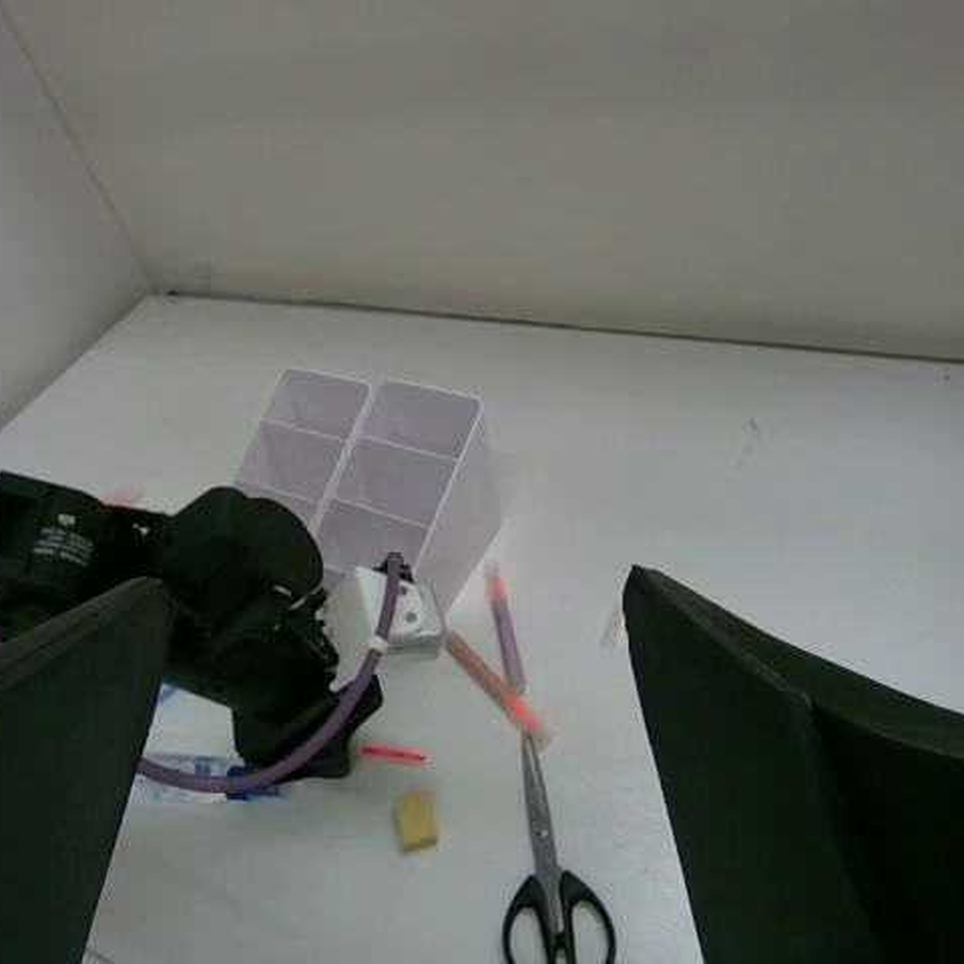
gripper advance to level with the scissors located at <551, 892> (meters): 0.034
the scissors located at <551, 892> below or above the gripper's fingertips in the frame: below
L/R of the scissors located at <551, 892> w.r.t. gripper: right
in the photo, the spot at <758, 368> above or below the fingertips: above
